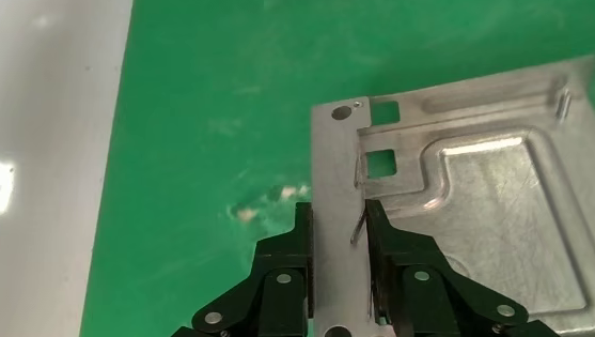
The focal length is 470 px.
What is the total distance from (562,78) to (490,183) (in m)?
0.049

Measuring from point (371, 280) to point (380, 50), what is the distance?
0.115 m

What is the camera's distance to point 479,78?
18.5cm

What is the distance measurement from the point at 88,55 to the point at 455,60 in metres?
0.340

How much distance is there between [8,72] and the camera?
447 mm

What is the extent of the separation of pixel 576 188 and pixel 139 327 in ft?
0.587

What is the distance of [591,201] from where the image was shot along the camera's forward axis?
0.157 m

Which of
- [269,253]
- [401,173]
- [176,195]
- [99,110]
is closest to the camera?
[269,253]

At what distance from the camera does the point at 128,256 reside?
209mm

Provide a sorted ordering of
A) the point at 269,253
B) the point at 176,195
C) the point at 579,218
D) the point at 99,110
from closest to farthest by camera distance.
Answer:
the point at 269,253, the point at 579,218, the point at 176,195, the point at 99,110

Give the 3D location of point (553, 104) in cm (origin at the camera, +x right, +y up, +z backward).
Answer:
(9.7, 2.4, -17.5)

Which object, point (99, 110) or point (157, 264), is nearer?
point (157, 264)

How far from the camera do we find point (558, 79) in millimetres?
176

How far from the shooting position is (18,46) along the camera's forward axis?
455mm

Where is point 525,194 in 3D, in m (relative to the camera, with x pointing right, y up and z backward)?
(0.083, -0.009, -0.166)

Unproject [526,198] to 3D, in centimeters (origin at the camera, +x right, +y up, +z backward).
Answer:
(8.3, -1.1, -16.5)

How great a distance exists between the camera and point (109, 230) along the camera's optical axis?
0.714 feet

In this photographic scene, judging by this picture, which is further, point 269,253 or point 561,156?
point 561,156

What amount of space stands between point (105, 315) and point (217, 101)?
11.1cm

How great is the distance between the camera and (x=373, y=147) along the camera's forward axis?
0.191m

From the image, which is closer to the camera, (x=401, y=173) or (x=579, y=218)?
(x=579, y=218)

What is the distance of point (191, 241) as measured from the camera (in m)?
0.202

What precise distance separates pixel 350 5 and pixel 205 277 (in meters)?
0.144
